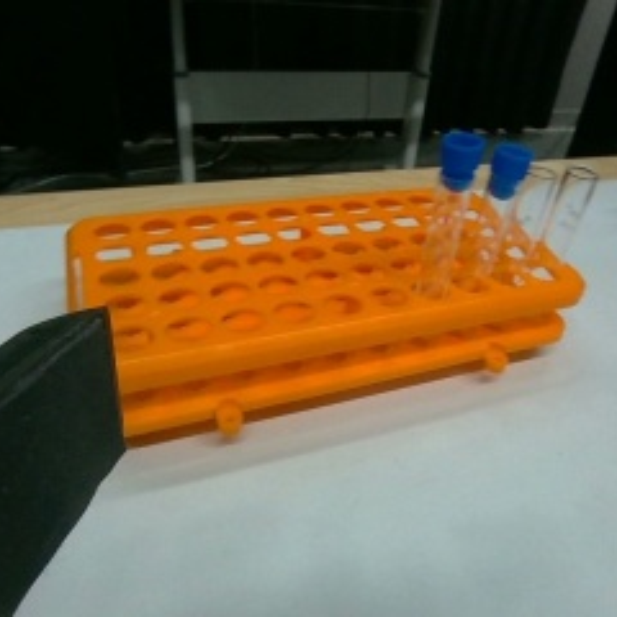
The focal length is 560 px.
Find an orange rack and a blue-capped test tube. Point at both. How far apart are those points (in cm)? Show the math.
Orange rack: at (273, 317), depth: about 23.9 cm
Blue-capped test tube: at (461, 145), depth: about 22.3 cm
Difference across the image: about 10.3 cm
Depth difference = 23.9 - 22.3 = 1.6 cm
Straight-line distance = sqrt(difference across the image^2 + depth difference^2) = sqrt(10.3^2 + 1.6^2) = 10.4 cm
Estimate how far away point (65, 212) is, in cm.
43.0
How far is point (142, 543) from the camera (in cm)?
20.1
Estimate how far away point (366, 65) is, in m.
2.087
